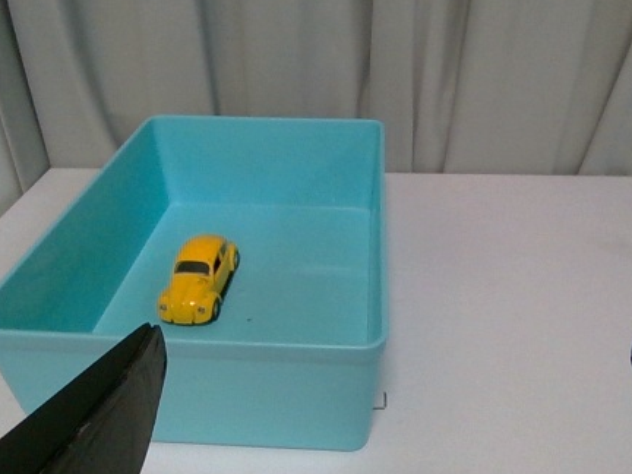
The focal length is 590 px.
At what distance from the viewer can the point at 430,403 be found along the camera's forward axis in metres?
0.409

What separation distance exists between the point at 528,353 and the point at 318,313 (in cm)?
16.7

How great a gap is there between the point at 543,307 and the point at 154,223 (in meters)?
0.373

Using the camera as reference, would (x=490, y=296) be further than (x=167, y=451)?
Yes

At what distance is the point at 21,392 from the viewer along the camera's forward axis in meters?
0.355

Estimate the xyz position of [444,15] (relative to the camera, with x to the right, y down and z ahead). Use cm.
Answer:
(12.8, -22.2, 56.9)

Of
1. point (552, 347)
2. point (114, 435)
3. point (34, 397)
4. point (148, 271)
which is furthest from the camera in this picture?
point (148, 271)

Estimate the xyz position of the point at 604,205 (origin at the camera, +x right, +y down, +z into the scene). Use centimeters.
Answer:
(32.6, -3.5, 64.3)

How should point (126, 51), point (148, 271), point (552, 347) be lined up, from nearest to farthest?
point (552, 347) < point (148, 271) < point (126, 51)

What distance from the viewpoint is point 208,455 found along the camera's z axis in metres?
0.376

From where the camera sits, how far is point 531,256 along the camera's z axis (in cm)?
55.8

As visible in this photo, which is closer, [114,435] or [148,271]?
[114,435]

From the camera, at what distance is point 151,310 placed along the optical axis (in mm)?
483

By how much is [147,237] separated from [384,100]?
0.279 meters

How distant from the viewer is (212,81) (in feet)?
2.024

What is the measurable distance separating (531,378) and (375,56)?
34.3 cm

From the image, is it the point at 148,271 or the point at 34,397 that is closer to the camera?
the point at 34,397

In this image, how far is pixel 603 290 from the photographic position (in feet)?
1.669

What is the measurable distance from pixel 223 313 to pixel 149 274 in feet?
0.284

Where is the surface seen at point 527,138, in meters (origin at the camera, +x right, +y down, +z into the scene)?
(0.236, -0.110, 0.638)

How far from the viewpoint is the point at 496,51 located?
1.925 ft

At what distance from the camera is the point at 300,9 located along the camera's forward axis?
1.870 ft

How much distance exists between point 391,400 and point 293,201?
26.3 centimetres
